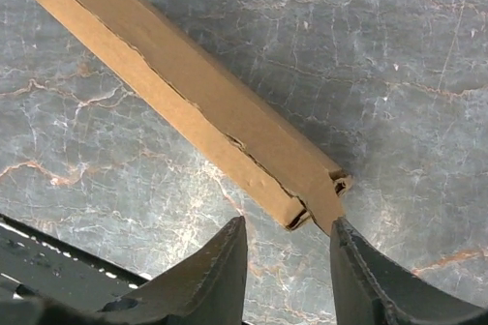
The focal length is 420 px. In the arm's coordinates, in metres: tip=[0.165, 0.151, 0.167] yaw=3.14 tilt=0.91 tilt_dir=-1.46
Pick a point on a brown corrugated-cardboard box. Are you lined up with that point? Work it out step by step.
Brown corrugated-cardboard box: pixel (295, 182)
Going straight down, the gripper lands at: (297, 219)
Gap right in the picture ≈ -0.001 m
Gap up in the picture ≈ 0.016 m
Picture right, in the arm's axes = (cos(yaw), sin(yaw)) = (cos(3.14), sin(3.14)) = (-1.000, 0.002)
Picture up, in the arm's axes = (-sin(yaw), cos(yaw)) = (-0.002, -1.000)
Move = gap right × picture right + gap up × picture up = -0.001 × (-1.000, 0.002) + 0.016 × (-0.002, -1.000) = (0.001, -0.016) m
Target = tip + move = (0.165, 0.151) + (0.001, -0.016) = (0.166, 0.135) m
Length of the move = √(0.001² + (-0.016)²) = 0.016 m
Lined up (within 0.02 m)? 0.016 < 0.02, so yes
